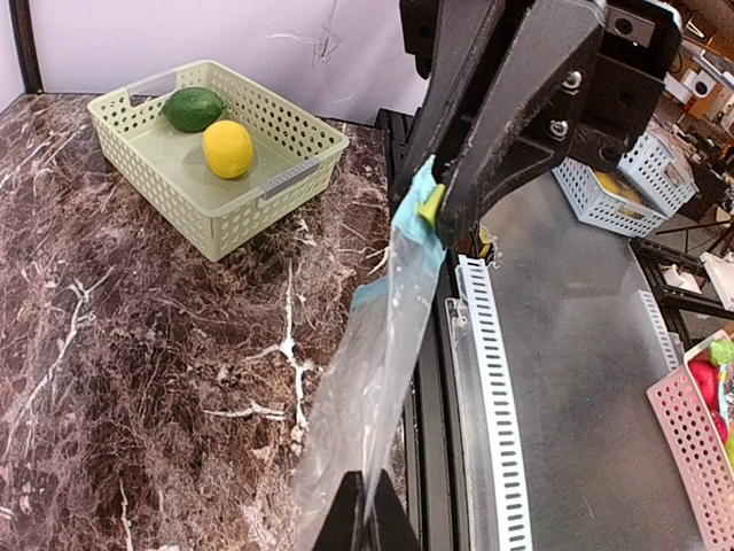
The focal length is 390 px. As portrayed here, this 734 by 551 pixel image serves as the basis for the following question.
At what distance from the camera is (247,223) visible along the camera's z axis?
15.58 inches

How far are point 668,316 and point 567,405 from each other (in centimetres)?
36.1

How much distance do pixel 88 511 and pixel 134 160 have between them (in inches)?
13.97

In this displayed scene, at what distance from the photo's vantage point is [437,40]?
95 mm

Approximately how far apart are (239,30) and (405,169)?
0.633m

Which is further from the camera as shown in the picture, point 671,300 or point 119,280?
point 671,300

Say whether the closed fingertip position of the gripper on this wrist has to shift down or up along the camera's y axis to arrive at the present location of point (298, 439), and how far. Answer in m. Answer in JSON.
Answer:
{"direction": "down", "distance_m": 0.084}

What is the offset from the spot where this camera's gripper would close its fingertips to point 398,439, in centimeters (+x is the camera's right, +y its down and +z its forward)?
(3.5, 9.2, 24.2)

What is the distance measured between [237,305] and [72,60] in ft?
2.130

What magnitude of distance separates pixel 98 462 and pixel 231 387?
0.457 feet

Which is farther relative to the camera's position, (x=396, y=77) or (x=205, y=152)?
(x=396, y=77)

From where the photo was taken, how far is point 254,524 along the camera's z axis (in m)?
0.262

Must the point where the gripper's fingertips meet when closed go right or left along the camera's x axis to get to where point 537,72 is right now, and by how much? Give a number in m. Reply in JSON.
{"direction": "right", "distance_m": 0.043}

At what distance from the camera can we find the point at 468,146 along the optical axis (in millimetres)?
89

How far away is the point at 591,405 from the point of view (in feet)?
1.315

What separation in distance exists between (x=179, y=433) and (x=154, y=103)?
1.471ft

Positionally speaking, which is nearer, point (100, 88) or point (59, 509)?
point (59, 509)

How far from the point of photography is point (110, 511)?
233mm

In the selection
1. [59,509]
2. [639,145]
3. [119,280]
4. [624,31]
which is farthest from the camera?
[639,145]

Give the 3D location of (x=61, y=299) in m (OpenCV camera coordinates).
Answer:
(-0.303, 0.022, 0.324)

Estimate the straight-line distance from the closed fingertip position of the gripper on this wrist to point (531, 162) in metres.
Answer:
0.110

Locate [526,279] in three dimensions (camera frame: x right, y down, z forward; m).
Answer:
(0.229, 0.003, 0.499)

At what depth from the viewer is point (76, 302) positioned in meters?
0.328

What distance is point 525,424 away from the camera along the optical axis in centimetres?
36.9

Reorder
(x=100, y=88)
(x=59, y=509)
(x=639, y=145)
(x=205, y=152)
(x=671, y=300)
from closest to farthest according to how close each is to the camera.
(x=59, y=509) → (x=205, y=152) → (x=639, y=145) → (x=671, y=300) → (x=100, y=88)

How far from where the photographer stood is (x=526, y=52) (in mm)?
84

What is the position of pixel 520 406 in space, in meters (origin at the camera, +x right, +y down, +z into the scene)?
(0.174, 0.138, 0.380)
